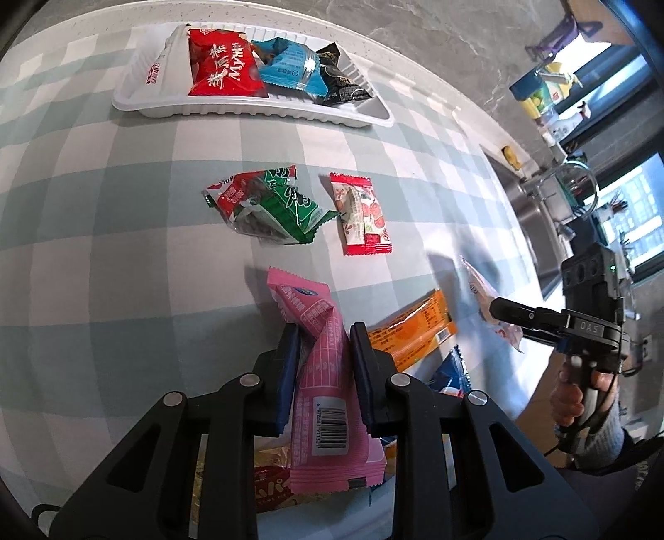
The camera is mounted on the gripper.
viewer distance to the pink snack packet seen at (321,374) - 9.5 cm
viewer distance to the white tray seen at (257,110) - 19.1 cm
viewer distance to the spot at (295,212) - 15.0 cm
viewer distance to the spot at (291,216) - 14.9 cm
